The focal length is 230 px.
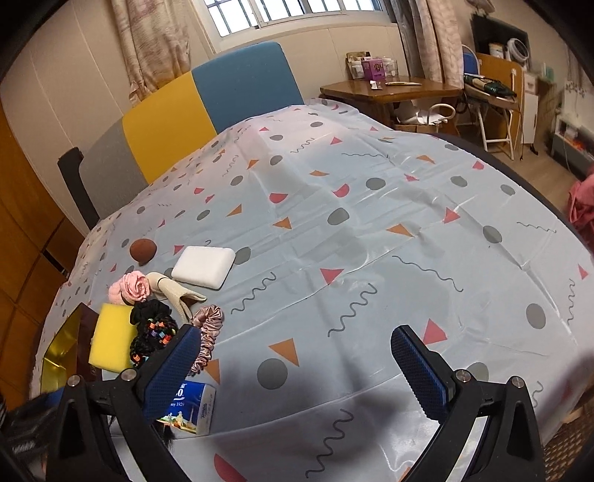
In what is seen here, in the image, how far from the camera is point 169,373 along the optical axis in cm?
7.2

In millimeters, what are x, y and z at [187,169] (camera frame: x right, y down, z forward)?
(-373, -310, 681)

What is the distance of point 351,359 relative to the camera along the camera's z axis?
0.595ft

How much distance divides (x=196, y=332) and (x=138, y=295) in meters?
0.231

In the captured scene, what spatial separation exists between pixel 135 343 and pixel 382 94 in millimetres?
940

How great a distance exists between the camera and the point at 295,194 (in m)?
0.349

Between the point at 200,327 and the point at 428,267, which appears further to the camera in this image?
the point at 200,327

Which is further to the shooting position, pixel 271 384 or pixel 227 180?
pixel 227 180

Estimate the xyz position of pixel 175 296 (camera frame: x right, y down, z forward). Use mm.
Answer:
(-141, 44, 240)

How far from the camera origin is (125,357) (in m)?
0.216

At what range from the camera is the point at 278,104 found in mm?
760

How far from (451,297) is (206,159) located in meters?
0.708

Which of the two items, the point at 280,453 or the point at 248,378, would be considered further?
the point at 248,378

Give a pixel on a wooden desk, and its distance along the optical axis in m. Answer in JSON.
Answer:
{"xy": [394, 88], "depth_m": 0.653}

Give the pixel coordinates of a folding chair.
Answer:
(493, 106)

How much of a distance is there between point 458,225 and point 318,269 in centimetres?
18.9

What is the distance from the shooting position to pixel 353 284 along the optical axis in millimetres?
230

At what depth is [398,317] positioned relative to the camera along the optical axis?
19.1cm

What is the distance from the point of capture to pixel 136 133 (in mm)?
686
